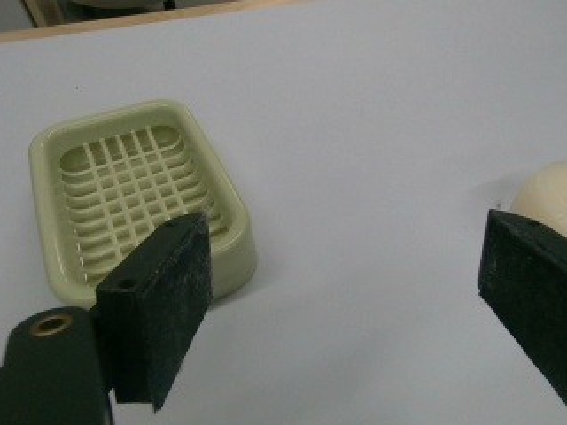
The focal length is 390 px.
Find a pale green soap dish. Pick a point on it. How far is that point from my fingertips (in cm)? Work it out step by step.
Where the fingertips would meet: at (339, 238), depth: about 11.4 cm
Pale green soap dish: at (128, 172), depth: about 20.9 cm
Forward = object depth - fingertip depth = 20.9 - 11.4 = 9.5 cm
Right of the fingertips: about -10.7 cm
Down from the fingertips: about -2.9 cm
Straight-line distance = sqrt(forward^2 + right^2 + down^2) = sqrt(9.5^2 + (-10.7)^2 + (-2.9)^2) = 14.6 cm
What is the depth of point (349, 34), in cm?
36.0
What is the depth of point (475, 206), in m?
0.228
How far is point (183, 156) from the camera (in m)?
0.219
